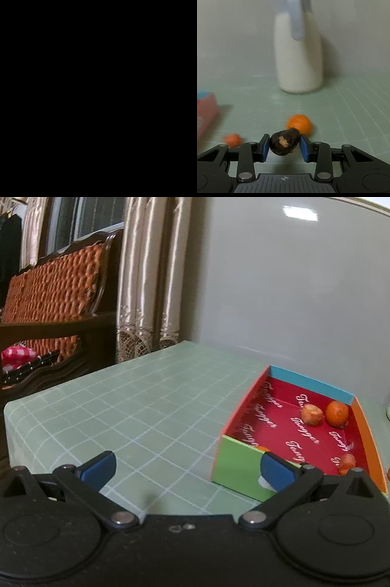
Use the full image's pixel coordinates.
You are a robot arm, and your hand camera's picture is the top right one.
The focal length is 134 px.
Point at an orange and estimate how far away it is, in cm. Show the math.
Pixel: (299, 124)
Endpoints: (288, 118), (312, 128)
Apparent size = √((312 − 288)² + (128 − 118)²) = 26 px
Physical size ≈ 3.8 cm
Depth = focal length × physical size ÷ apparent size = 134 × 3.8 ÷ 26 = 19.6 cm
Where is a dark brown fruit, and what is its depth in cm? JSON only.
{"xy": [284, 145], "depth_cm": 11.7}
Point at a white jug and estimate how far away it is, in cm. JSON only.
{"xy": [299, 53], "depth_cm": 29.0}
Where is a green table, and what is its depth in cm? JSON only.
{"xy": [365, 106], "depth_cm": 26.1}
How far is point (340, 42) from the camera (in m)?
0.397
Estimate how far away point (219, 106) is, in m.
0.340
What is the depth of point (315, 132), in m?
0.216
